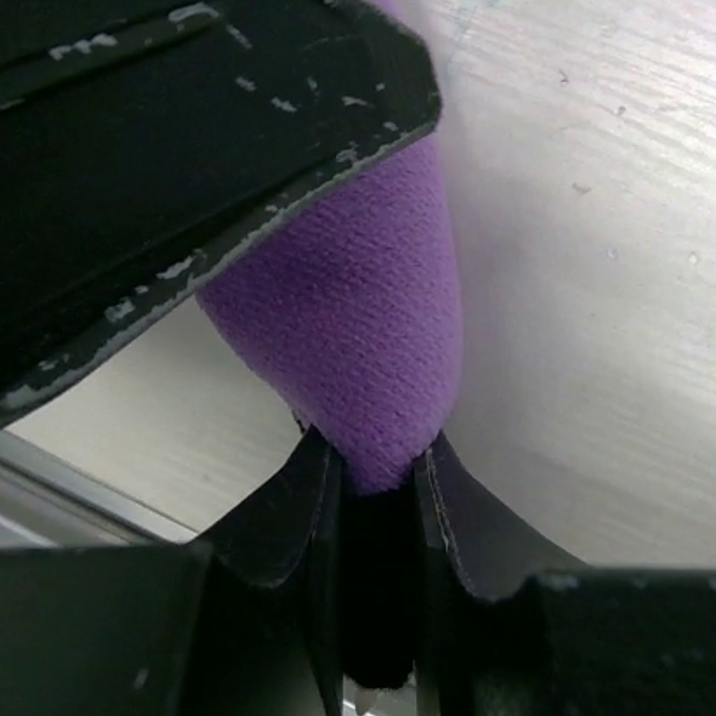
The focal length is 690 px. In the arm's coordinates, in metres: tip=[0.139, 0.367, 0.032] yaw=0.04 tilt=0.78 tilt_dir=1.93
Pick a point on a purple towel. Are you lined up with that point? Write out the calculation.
Purple towel: at (340, 309)
Where the gripper would land if lowered vertically: (407, 410)
Offset right in the picture ≈ 0.003 m
Offset up in the picture ≈ 0.030 m
Picture right, in the arm's axes = (cos(yaw), sin(yaw)) = (cos(0.04), sin(0.04)) = (0.999, 0.040)
Picture up, in the arm's axes = (-sin(yaw), cos(yaw)) = (-0.040, 0.999)
Move = offset right × picture right + offset up × picture up = 0.003 × (0.999, 0.040) + 0.030 × (-0.040, 0.999) = (0.002, 0.030) m
New position = tip + move = (0.139, 0.367) + (0.002, 0.030) = (0.141, 0.397) m
Distance to move = √(0.002² + 0.030²) = 0.030 m
Lined up (within 0.02 m)? 0.030 ≥ 0.02, so no
